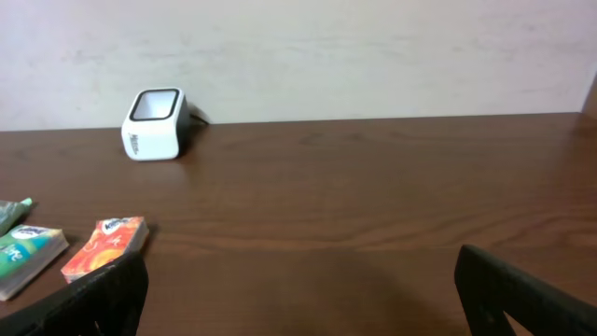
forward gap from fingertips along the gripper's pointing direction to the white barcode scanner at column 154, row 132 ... 38 centimetres
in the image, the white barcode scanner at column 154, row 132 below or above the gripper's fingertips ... above
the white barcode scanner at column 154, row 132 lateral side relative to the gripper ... left
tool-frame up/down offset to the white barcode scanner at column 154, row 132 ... down by 7 centimetres
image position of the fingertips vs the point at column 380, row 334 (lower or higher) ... higher
